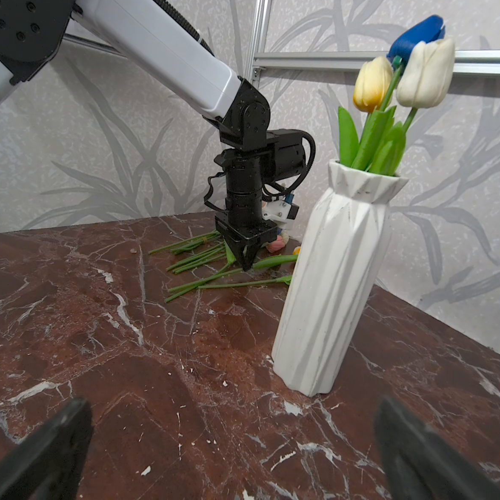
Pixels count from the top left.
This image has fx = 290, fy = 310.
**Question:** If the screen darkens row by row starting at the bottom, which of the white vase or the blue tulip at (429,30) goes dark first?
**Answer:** the white vase

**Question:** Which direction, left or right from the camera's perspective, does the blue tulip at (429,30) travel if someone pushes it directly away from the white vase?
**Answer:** right

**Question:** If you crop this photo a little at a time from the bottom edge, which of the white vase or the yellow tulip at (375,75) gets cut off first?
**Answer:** the white vase

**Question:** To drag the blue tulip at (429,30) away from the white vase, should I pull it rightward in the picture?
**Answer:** yes

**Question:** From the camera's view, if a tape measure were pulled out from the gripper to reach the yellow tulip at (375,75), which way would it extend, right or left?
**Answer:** right

